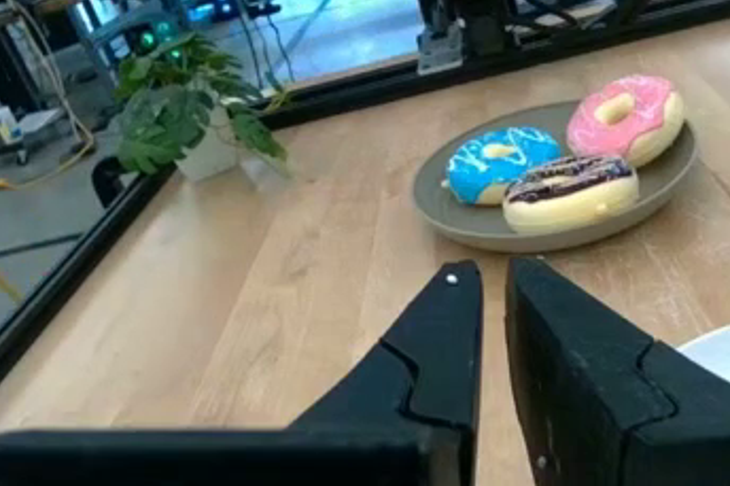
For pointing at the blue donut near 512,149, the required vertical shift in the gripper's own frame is down.
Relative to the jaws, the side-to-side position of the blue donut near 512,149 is 5.1 cm to the right.
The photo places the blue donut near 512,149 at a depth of 47.6 cm.
